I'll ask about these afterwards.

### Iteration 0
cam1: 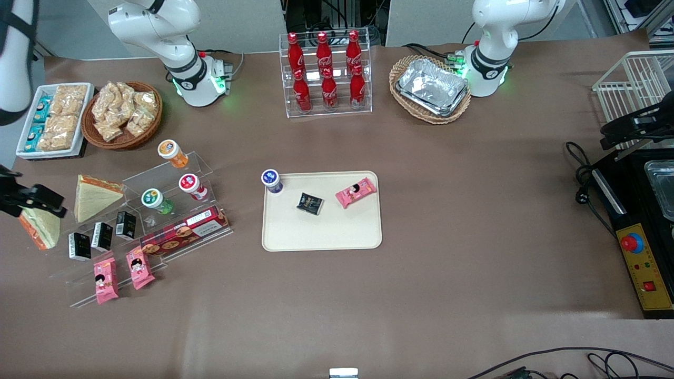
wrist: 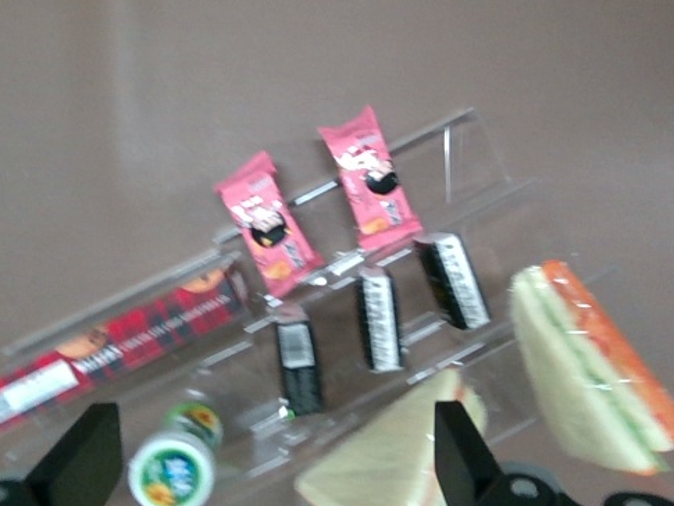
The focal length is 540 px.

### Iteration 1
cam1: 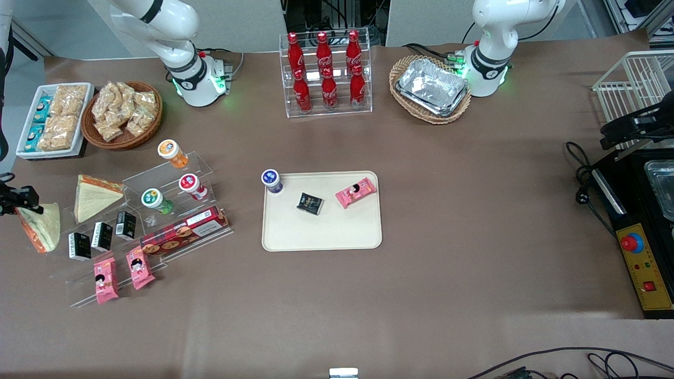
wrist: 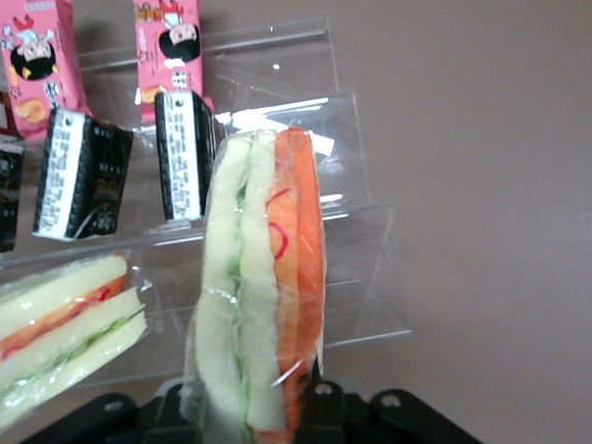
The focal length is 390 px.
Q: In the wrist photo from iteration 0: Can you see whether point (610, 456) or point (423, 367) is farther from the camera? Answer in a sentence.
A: Of point (610, 456) and point (423, 367), the one farther from the camera is point (423, 367).
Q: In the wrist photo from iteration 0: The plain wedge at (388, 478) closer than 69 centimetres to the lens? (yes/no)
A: Yes.
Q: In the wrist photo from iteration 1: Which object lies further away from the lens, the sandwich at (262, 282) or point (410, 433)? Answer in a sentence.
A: Comparing point (410, 433) and the sandwich at (262, 282), the more distant object is the sandwich at (262, 282).
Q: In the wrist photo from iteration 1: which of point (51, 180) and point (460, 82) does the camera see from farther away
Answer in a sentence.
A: As for point (51, 180) and point (460, 82), the farther away is point (460, 82).
